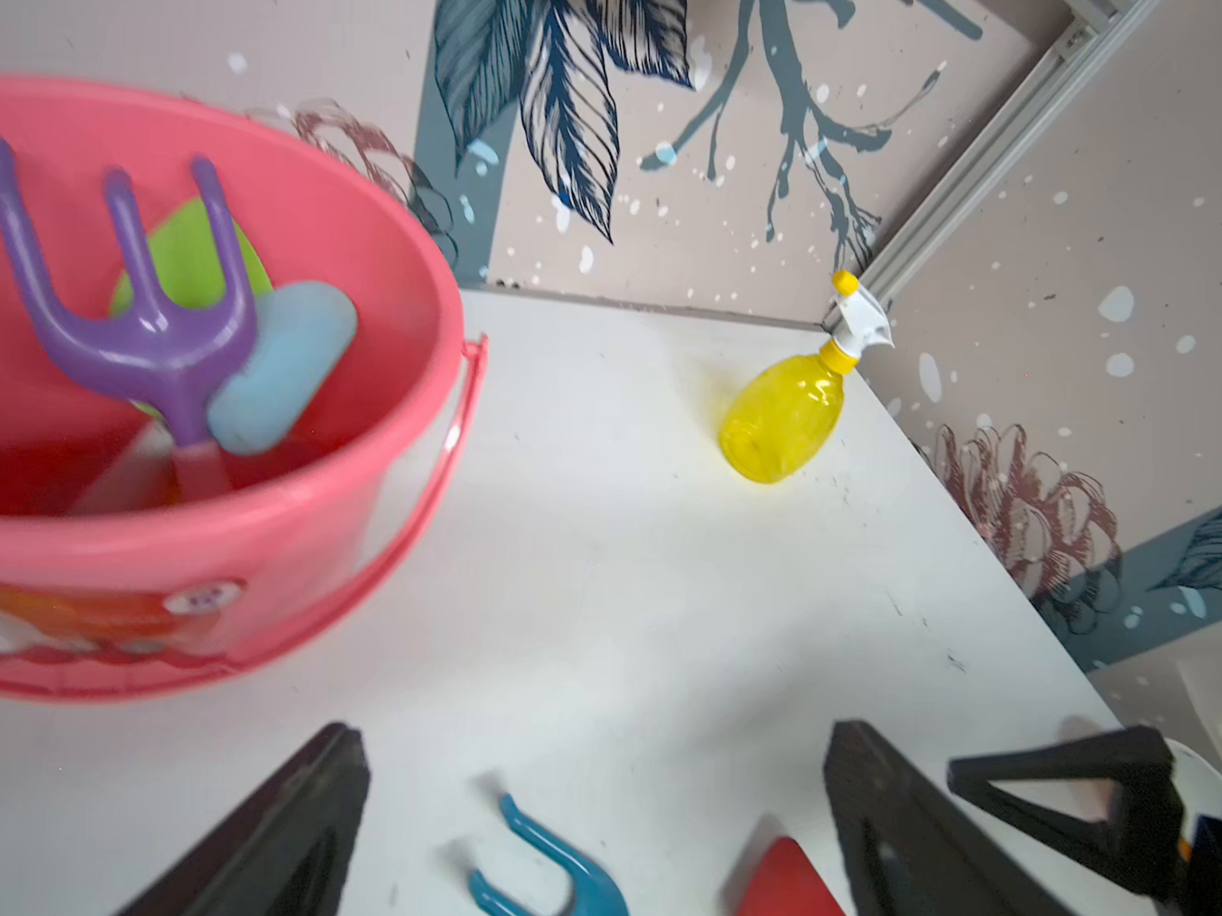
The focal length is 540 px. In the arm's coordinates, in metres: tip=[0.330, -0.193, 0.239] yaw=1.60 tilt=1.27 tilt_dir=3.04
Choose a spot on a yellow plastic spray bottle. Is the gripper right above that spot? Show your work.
Yellow plastic spray bottle: at (786, 412)
Going straight down, the gripper lands at: (405, 899)
Offset right in the image ≈ 0.237 m
Offset up in the image ≈ 0.316 m
Image right, in the arm's axes = (cos(yaw), sin(yaw)) = (cos(1.60), sin(1.60)) = (-0.029, 1.000)
Image up, in the arm's axes = (-sin(yaw), cos(yaw)) = (-1.000, -0.029)
Move = offset right × image right + offset up × image up = 0.237 × (-0.029, 1.000) + 0.316 × (-1.000, -0.029) = (-0.323, 0.228) m
New position = tip + move = (0.330, -0.193) + (-0.323, 0.228) = (0.007, 0.035) m
Distance to move = √((-0.323)² + 0.228²) = 0.395 m
Lined up (within 0.02 m)? 0.395 ≥ 0.02, so no
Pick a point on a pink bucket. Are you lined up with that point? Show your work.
Pink bucket: at (165, 598)
Going straight down, the gripper lands at: (405, 899)
Offset right in the image ≈ -0.103 m
Offset up in the image ≈ 0.049 m
Image right, in the arm's axes = (cos(yaw), sin(yaw)) = (cos(1.60), sin(1.60)) = (-0.029, 1.000)
Image up, in the arm's axes = (-sin(yaw), cos(yaw)) = (-1.000, -0.029)
Move = offset right × image right + offset up × image up = -0.103 × (-0.029, 1.000) + 0.049 × (-1.000, -0.029) = (-0.046, -0.104) m
New position = tip + move = (0.330, -0.193) + (-0.046, -0.104) = (0.284, -0.297) m
Distance to move = √((-0.046)² + (-0.104)²) = 0.114 m
Lined up (within 0.02 m)? 0.114 ≥ 0.02, so no
